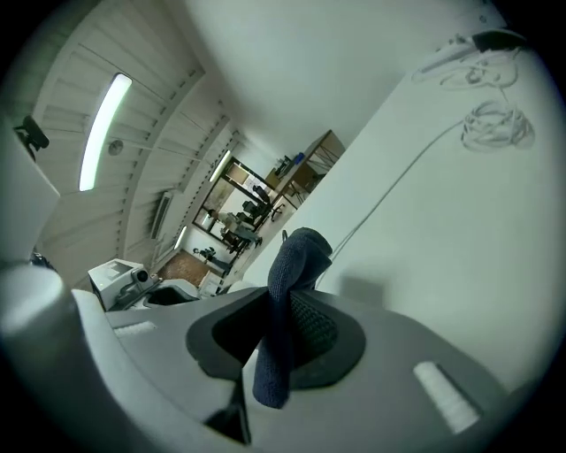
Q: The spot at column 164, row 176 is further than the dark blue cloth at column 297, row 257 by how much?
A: about 2155 millimeters
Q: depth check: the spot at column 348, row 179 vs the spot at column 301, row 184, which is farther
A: the spot at column 301, row 184
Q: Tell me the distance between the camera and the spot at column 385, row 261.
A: about 113 millimeters
